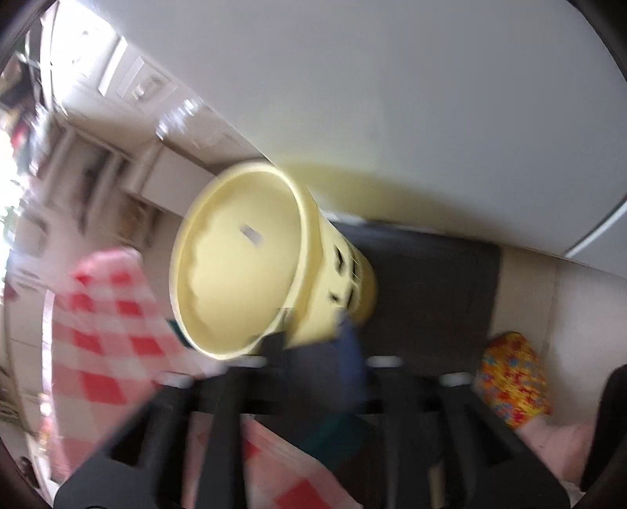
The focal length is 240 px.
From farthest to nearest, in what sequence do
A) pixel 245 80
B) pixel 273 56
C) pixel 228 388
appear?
pixel 245 80 → pixel 273 56 → pixel 228 388

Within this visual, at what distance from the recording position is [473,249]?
333 millimetres

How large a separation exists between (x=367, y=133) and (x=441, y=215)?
0.167 m

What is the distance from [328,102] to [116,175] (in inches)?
44.28

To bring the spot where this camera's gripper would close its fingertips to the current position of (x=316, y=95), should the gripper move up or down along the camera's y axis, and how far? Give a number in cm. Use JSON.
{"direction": "up", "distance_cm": 15.2}

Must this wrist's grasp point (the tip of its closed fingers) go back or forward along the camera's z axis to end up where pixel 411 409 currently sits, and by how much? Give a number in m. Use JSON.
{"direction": "back", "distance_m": 0.077}

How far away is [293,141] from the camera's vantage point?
22.0 cm

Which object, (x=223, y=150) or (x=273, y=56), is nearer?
(x=273, y=56)

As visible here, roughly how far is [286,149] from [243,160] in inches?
18.14

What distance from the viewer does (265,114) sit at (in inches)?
7.31

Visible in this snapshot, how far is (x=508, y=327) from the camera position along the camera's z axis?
0.912 ft

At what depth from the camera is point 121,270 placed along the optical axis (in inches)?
17.59

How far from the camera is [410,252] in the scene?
379mm

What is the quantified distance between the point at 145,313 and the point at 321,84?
1.630ft

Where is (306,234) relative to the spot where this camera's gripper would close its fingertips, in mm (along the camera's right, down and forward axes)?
(-3, -47, 15)

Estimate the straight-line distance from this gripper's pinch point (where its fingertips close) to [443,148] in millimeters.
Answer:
163

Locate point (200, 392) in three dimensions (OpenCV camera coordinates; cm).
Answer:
(-3.9, 4.8, 6.7)

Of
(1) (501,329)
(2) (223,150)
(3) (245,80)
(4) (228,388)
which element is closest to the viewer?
(4) (228,388)

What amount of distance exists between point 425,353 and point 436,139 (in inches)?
12.67

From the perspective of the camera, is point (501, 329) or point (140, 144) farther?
point (140, 144)

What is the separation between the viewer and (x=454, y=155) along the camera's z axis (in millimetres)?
161

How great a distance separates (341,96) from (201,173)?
2.338 feet

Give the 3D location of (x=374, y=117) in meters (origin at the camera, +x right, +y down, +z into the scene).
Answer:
(0.046, -0.103, 0.155)

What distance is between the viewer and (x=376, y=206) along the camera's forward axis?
324 millimetres

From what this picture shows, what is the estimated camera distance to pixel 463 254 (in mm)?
340

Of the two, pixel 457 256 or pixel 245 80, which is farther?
pixel 457 256

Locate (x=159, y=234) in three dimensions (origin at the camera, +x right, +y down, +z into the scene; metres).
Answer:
(-0.674, -0.092, 0.907)
